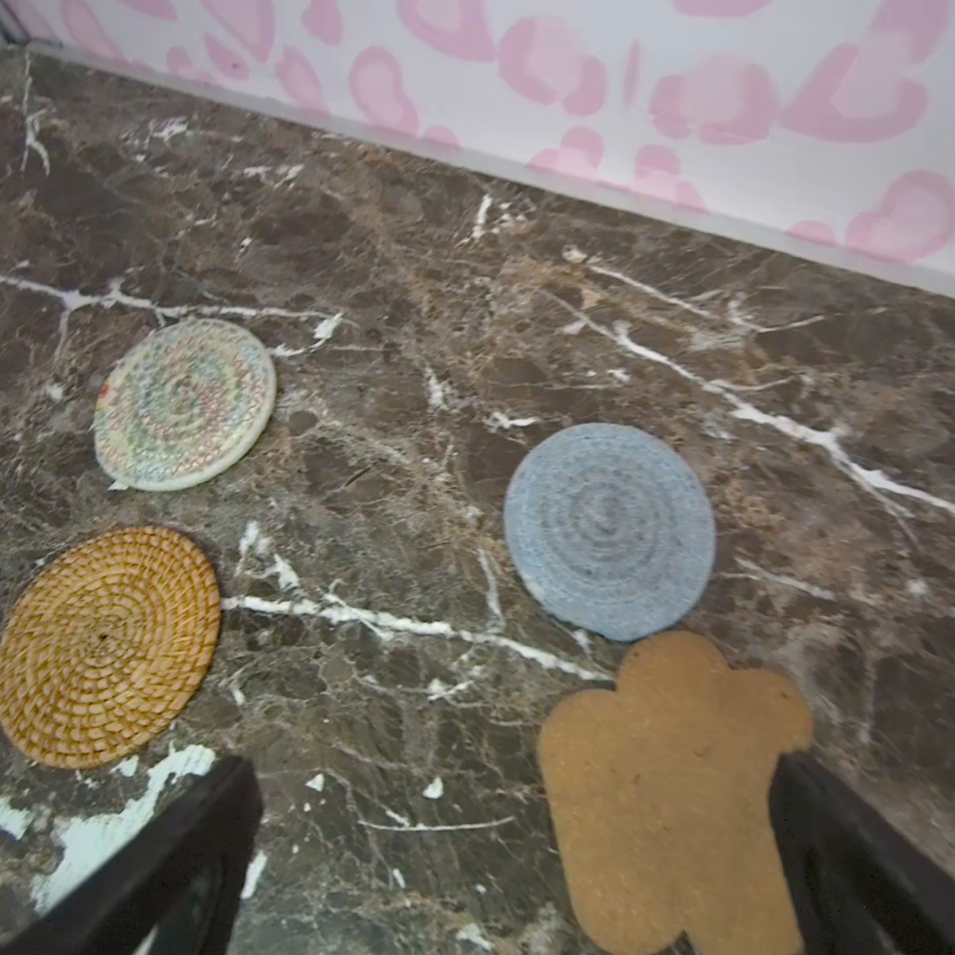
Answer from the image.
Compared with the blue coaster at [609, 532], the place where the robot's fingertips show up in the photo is lower.
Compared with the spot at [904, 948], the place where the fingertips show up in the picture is higher.
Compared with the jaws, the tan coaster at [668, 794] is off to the right.
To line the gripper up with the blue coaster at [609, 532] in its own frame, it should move 0.053 m right and 0.058 m down.
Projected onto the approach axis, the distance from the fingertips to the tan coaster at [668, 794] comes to 0.082 m.
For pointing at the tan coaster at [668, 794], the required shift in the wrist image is down.
